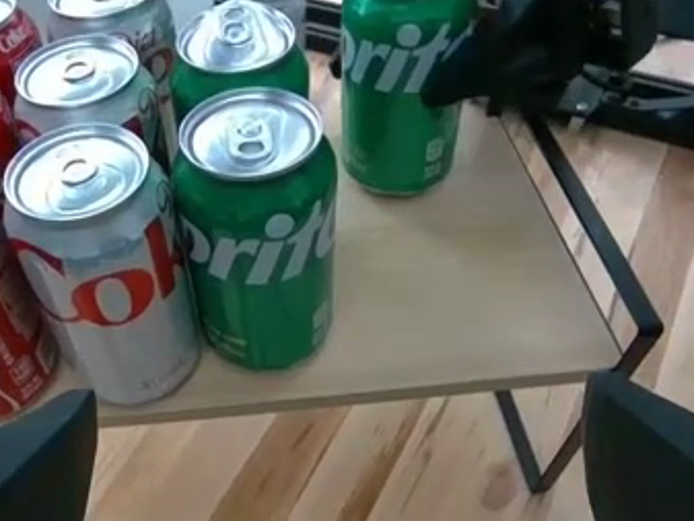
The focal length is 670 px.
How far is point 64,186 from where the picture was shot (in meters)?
0.232

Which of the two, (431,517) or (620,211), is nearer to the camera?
(431,517)

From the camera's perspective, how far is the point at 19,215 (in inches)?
8.84

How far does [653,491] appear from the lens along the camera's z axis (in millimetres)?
85

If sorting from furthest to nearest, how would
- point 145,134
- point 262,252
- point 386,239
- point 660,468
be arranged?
1. point 386,239
2. point 145,134
3. point 262,252
4. point 660,468

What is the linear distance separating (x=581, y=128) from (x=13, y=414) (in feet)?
1.989

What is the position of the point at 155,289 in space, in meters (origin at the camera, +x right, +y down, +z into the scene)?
(-0.075, 0.011, 0.254)

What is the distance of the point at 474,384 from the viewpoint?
33.6cm

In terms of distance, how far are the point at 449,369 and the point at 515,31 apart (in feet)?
0.545

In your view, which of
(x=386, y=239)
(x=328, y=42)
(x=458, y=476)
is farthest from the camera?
(x=328, y=42)

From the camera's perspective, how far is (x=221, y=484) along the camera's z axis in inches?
17.05

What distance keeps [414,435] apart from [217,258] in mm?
265

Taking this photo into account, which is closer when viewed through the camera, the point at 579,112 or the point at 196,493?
the point at 196,493

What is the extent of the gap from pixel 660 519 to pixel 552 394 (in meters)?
0.438

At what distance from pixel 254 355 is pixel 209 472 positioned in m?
0.171

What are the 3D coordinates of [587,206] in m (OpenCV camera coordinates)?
(0.120, -0.026, 0.367)

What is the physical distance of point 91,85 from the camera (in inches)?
10.81

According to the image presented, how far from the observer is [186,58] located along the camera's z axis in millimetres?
286

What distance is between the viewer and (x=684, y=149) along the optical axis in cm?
70.1

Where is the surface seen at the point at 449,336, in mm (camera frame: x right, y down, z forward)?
(50, 39, 351)

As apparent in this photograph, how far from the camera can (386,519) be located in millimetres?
429

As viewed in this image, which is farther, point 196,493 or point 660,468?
point 196,493

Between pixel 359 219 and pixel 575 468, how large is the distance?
22.5cm
